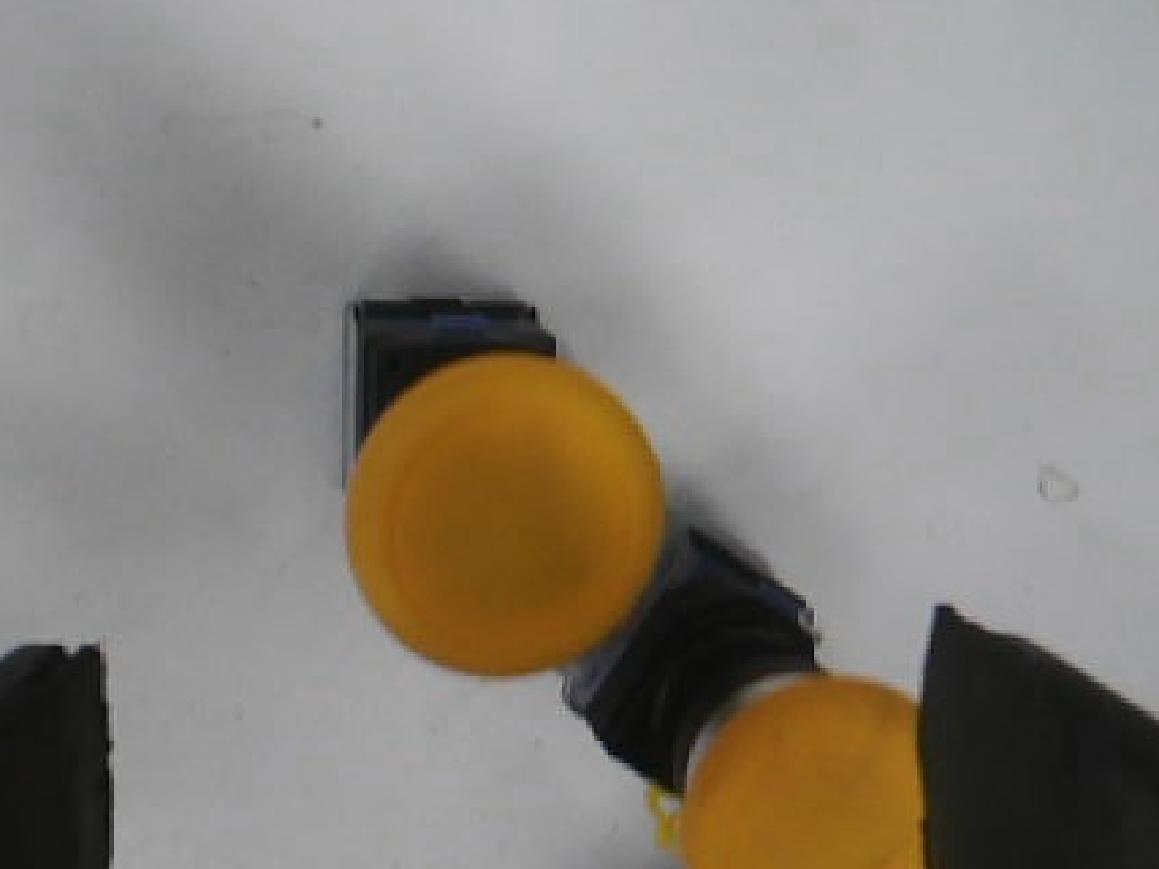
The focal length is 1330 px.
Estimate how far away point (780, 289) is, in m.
0.238
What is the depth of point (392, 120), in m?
0.219
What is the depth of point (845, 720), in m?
0.172
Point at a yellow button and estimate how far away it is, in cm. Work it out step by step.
Pixel: (503, 487)
Endpoints: (506, 354), (506, 674)
Size in pixels = 674 - 354 = 320 px
Physical size ≈ 3.8 cm
Depth = focal length · physical size / size in pixels = 1330 · 3.8 / 320 = 15.8 cm
